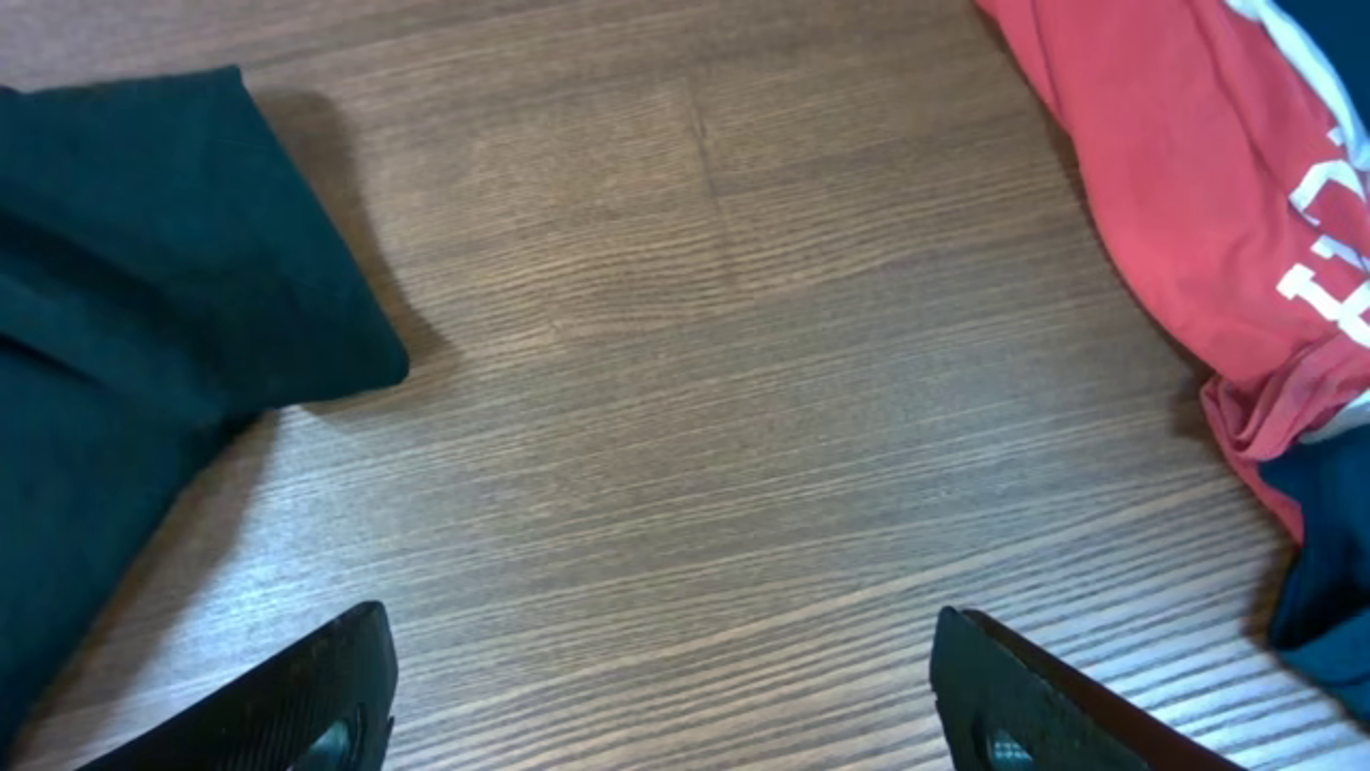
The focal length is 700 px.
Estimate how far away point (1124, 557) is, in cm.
26.8
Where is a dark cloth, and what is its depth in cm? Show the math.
Pixel: (1319, 624)
Edges: (1315, 444), (1315, 682)
Apparent size = 682 - 444 = 238 px
Physical size ≈ 8.8 cm
Distance = focal length × physical size / apparent size = 700 × 8.8 / 238 = 25.9 cm
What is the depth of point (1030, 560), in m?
0.267
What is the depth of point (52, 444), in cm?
24.0
